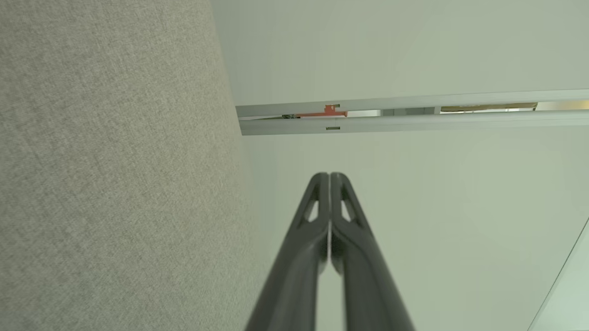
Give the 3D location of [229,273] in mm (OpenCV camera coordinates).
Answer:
(-75, 126, 366)

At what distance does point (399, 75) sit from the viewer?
2.230 ft

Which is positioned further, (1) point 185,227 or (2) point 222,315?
(2) point 222,315

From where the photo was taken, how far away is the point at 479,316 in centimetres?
105.6

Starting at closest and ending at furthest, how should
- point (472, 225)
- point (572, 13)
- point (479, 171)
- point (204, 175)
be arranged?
point (204, 175), point (572, 13), point (479, 171), point (472, 225)

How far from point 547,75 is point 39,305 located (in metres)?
0.879

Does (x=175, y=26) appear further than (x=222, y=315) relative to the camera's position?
No

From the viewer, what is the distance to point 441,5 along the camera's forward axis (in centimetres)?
59.6

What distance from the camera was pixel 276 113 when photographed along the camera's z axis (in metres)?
0.763

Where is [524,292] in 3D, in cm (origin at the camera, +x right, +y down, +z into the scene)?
(79.0, 43.8, 97.4)

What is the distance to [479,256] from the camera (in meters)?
0.911

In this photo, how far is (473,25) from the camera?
60.3 cm

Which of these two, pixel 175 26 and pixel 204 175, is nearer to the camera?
pixel 175 26

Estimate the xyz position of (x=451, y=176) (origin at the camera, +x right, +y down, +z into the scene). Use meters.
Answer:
(0.415, 0.028, 0.782)

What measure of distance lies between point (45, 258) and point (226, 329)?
243 mm

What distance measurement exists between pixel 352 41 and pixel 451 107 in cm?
28.5

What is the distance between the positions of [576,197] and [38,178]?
1.097 meters

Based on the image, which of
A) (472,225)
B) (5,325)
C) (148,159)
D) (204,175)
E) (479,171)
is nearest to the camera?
(5,325)

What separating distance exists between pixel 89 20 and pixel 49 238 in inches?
4.88

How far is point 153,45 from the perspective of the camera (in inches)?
9.59

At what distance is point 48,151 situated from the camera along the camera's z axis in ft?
0.519

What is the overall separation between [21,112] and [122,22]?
0.097 metres

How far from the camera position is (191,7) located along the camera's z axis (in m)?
0.310
